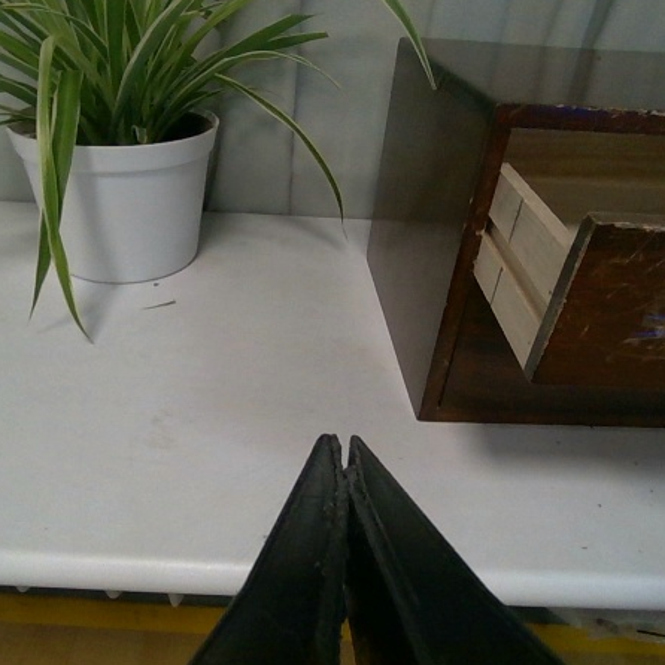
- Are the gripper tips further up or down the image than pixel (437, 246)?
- The gripper tips are further down in the image.
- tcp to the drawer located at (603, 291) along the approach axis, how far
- For the fingertips to be even with the drawer located at (603, 291), the arm must advance 5.0 in.
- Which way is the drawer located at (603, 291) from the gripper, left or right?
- To center on the drawer located at (603, 291), the arm must translate right.
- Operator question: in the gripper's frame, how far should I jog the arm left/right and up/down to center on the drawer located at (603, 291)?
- The sideways and vertical offset from the gripper's axis to the drawer located at (603, 291) is 4.5 in to the right and 1.1 in down.
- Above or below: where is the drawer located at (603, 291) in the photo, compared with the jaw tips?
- The drawer located at (603, 291) appears above the jaw tips in the photo.
